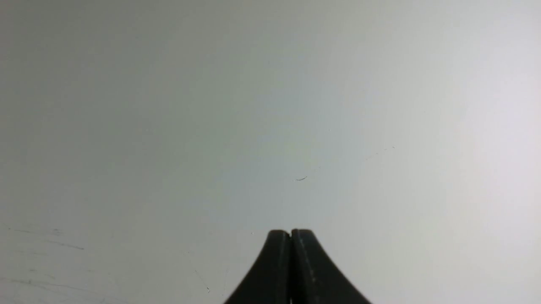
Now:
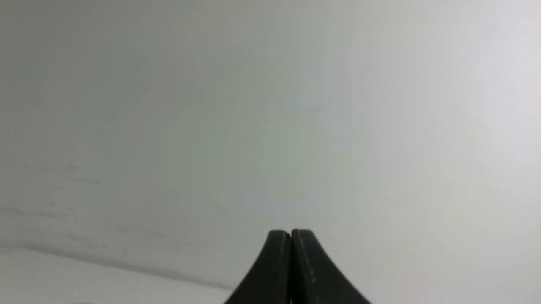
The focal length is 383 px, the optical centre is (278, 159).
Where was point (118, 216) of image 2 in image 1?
[96, 281]
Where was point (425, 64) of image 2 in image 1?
[403, 141]
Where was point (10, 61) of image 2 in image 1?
[4, 121]
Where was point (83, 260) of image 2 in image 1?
out of view
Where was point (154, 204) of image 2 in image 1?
[133, 269]
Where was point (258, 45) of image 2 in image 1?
[247, 117]
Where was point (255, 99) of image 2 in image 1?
[242, 167]
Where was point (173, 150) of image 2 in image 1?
[158, 214]
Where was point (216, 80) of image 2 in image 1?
[205, 147]
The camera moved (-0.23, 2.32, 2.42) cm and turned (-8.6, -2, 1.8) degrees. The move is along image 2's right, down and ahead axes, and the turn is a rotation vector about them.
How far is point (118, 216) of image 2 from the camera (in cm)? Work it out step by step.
Match in image 1: (96, 281)
Lens distortion: small
Corrected for the turn = (96, 281) rotated by (8.6, 2, -1.8) degrees = (121, 224)
Parallax in y = 224 - 216 = 8 px, too small to triangulate
Depth ~ 96.0 cm
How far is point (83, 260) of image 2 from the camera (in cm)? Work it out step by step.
Match in image 1: out of view, so can't triangulate
Depth ~ 100.9 cm
